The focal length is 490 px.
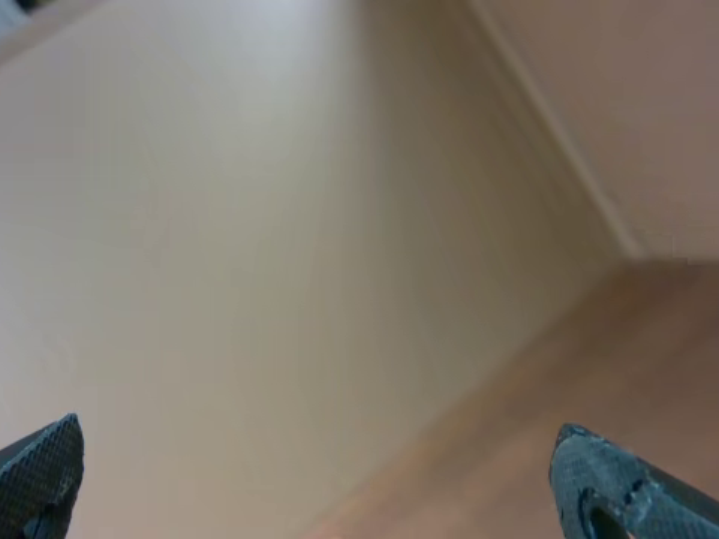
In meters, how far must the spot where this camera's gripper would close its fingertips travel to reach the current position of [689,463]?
0.47

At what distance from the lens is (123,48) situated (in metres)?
0.61

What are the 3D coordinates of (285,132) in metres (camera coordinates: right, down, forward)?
(-0.103, -0.189, 0.662)

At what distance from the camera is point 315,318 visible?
68.1 cm

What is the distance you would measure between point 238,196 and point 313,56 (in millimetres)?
223

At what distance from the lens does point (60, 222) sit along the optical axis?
596 millimetres

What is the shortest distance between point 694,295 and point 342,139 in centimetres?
48.5

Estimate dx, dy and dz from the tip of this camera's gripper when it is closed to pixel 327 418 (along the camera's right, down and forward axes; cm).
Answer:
(-3.9, 17.8, 59.8)

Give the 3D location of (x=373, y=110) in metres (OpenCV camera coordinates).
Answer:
(0.019, -0.226, 0.691)

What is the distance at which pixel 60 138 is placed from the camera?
0.59 meters

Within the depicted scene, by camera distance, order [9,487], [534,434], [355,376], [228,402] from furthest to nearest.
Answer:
[355,376], [228,402], [534,434], [9,487]

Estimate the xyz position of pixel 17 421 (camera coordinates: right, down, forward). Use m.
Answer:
(-0.445, 0.198, 0.590)

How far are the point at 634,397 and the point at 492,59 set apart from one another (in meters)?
0.49

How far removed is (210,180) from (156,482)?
0.42 m

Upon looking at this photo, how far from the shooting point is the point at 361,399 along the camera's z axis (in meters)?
0.70

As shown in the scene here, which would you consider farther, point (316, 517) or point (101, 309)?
point (316, 517)

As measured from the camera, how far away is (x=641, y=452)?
1.568 feet

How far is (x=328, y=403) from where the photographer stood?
0.69 meters

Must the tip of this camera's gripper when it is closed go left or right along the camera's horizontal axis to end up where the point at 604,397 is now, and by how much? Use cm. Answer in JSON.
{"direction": "right", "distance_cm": 28.3}

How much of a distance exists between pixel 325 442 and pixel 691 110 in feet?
2.00

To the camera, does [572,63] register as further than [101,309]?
Yes

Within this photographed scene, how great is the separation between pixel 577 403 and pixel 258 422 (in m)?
0.41

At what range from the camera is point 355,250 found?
27.23 inches

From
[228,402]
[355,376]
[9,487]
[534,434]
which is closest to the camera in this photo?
[9,487]

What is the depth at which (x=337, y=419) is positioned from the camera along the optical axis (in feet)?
2.28

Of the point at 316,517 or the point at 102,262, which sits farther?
the point at 316,517

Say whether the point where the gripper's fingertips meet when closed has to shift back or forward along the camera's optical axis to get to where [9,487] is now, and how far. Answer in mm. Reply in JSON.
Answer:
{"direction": "back", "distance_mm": 26}
